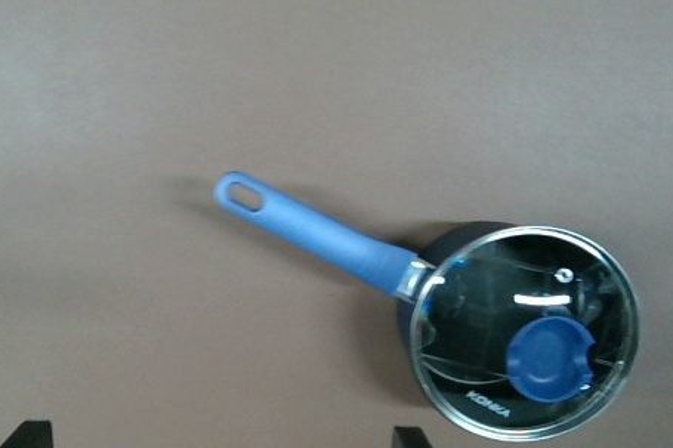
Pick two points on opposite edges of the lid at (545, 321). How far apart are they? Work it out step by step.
Actual size ≈ 17.1 cm
Endpoints: (423, 383), (628, 281)
Size in pixels = √((628 − 423)² + (383 − 281)²) = 229 px
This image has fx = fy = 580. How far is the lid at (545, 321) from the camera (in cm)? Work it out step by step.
Depth = focal length × actual size ÷ size in pixels = 580 × 17.1 ÷ 229 = 43.3 cm
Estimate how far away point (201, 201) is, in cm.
51.6
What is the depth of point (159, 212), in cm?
51.9
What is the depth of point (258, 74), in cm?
49.6
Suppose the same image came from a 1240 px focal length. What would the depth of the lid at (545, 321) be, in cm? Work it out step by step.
Depth = focal length × actual size ÷ size in pixels = 1240 × 17.1 ÷ 229 = 92.6 cm
